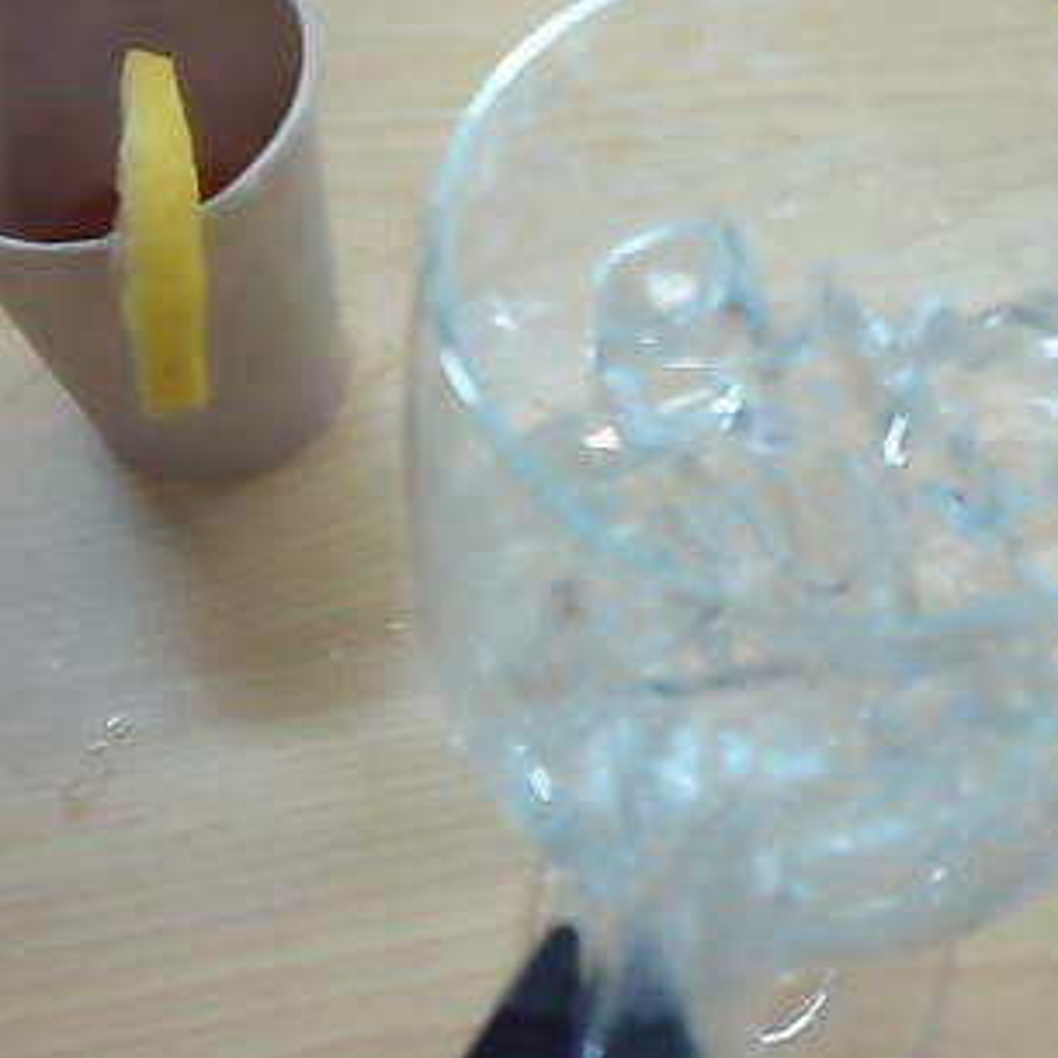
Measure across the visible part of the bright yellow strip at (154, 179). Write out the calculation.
Real size ≈ 5.5 cm
Endpoints: (145, 49), (172, 416)
Size in pixels = √((172 − 145)² + (416 − 49)²) = 368 px
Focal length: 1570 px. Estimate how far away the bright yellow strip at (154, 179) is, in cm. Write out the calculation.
Depth = focal length × real size / size in pixels = 1570 × 5.5 / 368 = 23.5 cm
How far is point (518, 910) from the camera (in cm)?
28.1
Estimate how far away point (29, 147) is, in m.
0.306
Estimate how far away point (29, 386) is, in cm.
33.7
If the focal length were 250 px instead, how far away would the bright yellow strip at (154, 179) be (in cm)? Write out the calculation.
Depth = focal length × real size / size in pixels = 250 × 5.5 / 368 = 3.7 cm
